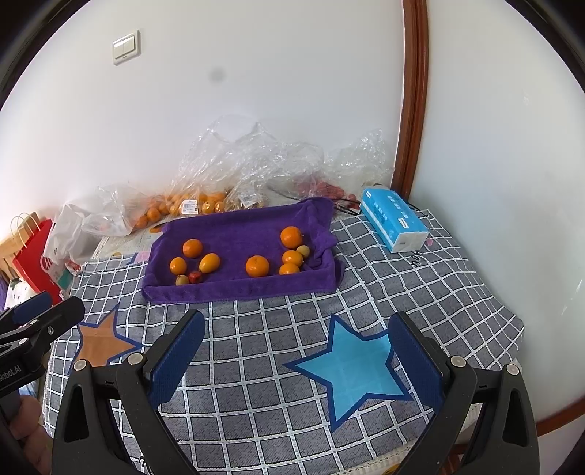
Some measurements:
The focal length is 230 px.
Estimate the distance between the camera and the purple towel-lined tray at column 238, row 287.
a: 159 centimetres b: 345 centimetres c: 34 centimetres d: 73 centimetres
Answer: c: 34 centimetres
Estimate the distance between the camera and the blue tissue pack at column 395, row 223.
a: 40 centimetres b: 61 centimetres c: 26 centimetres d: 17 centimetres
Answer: a: 40 centimetres
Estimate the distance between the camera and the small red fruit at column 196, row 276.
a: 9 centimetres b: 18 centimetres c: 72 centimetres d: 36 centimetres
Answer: d: 36 centimetres
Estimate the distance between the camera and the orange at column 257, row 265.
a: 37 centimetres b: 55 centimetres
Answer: a: 37 centimetres
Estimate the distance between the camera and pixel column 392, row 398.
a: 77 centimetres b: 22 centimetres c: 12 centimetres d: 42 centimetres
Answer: b: 22 centimetres
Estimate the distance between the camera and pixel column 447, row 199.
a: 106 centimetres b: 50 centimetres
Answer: b: 50 centimetres
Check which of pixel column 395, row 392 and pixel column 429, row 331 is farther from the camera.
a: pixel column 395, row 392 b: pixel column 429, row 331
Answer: b: pixel column 429, row 331
